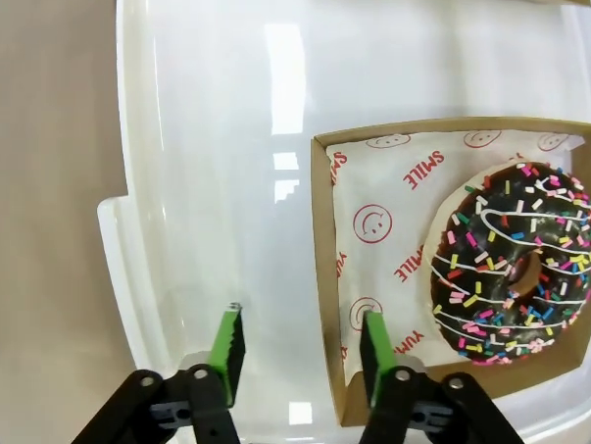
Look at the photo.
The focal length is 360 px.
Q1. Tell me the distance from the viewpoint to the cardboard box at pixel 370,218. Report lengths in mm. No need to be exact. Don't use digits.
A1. One hundred fifty-five millimetres

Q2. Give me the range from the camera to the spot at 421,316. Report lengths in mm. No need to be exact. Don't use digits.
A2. One hundred sixty-four millimetres

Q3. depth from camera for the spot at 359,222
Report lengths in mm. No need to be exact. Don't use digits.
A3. One hundred fifty-six millimetres

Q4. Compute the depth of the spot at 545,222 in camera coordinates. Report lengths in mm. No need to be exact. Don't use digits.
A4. One hundred sixteen millimetres

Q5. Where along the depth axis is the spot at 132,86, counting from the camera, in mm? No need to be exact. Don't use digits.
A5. One hundred thirty-eight millimetres

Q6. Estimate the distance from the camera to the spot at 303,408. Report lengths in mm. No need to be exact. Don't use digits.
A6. One hundred seventy-nine millimetres

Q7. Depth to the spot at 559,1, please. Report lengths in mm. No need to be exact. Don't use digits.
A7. One hundred fifteen millimetres

